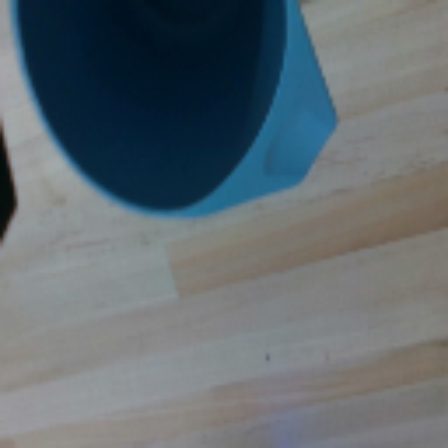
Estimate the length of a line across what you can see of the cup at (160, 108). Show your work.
Physical size ≈ 9.0 cm
Edges: (40, 108), (330, 108)
Size in pixels = 330 - 40 = 290 px
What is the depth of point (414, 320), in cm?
29.9
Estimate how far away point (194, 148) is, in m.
0.16
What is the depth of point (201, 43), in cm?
20.4
